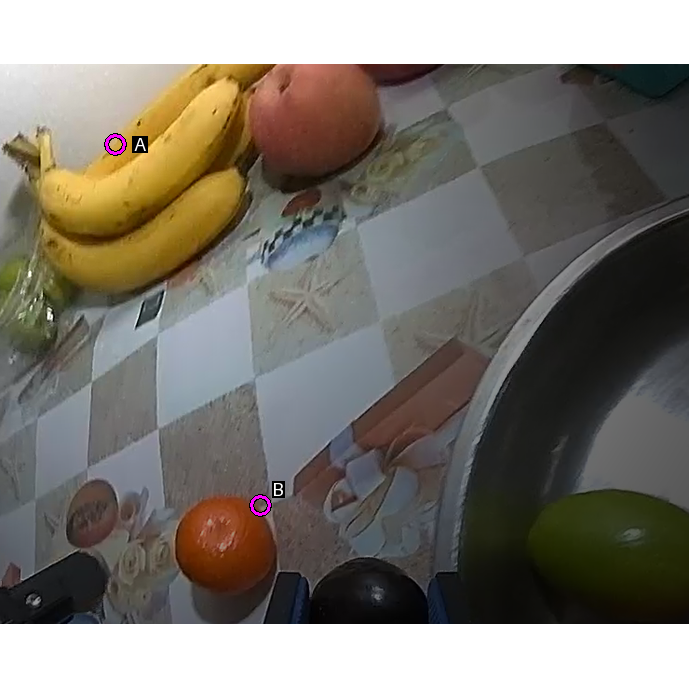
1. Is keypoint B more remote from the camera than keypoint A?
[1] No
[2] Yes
1
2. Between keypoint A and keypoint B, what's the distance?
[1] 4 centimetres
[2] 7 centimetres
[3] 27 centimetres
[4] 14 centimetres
3
